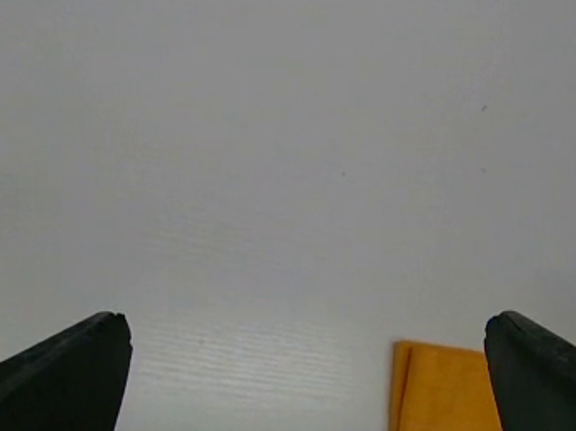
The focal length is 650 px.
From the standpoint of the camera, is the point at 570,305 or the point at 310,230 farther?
the point at 570,305

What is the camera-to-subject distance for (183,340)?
331 millimetres

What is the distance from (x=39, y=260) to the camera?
1.014 ft

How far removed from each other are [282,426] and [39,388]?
0.26m

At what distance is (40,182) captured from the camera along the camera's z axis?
0.32m

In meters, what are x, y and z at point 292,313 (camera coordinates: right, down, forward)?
(0.003, 0.055, 0.364)

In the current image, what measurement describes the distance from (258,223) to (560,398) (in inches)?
10.90

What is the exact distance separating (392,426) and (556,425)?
288 millimetres

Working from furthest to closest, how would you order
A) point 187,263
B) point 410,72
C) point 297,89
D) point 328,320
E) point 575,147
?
point 575,147, point 410,72, point 297,89, point 328,320, point 187,263

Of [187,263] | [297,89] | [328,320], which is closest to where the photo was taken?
[187,263]

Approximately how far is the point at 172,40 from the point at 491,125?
24.4 centimetres

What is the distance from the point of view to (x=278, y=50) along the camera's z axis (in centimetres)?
40.5

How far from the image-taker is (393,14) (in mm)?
460

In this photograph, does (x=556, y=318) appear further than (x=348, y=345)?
Yes

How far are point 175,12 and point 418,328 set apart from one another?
0.24 metres

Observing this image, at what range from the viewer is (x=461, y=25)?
492 mm

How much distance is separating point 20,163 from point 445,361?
0.26m

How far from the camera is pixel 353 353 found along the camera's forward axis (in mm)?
375

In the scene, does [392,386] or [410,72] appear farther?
[410,72]

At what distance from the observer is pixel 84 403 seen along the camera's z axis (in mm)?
123

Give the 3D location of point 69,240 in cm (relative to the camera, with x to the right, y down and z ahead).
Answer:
(-10.4, 1.2, 31.8)

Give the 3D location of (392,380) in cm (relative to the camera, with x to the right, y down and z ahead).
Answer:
(6.2, 9.9, 38.2)

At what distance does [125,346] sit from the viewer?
5.83 inches
